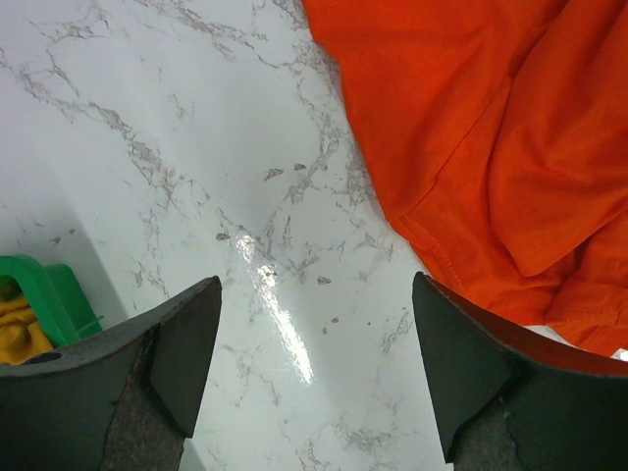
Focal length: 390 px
### Is the spot at pixel x=122, y=207 nearer the camera than the spot at pixel x=170, y=323, or is it the reverse?
(A) the spot at pixel x=170, y=323 (B) the spot at pixel x=122, y=207
A

### The spot at pixel x=9, y=283 closer than 20 cm to the lens?
(A) No (B) Yes
A

### Which has the lower depth value, the spot at pixel x=104, y=439 or the spot at pixel x=44, y=304?
(A) the spot at pixel x=44, y=304 (B) the spot at pixel x=104, y=439
B

### how far away is the spot at pixel x=468, y=455 from the camera in this shot
(A) 9.5 cm (B) 4.6 cm (C) 19.3 cm (D) 39.5 cm
A

